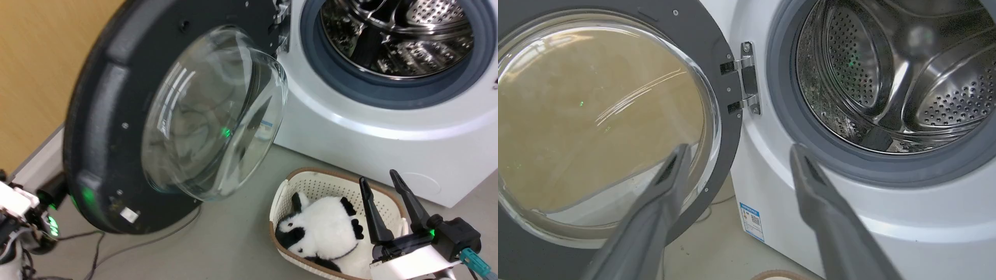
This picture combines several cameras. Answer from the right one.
Would you say the hinge seen at (x=744, y=79) lies more than 0.3 m from where the camera is?
=> Yes
Roughly how far is the small blue label seen at (x=750, y=220) from the hinge seen at (x=744, y=79) in the actual scene? Roughly is fine.
=> Approx. 0.40 m
What's the distance to the small blue label seen at (x=750, y=220) from the camera position? Roughly is fine.
=> Approx. 0.69 m
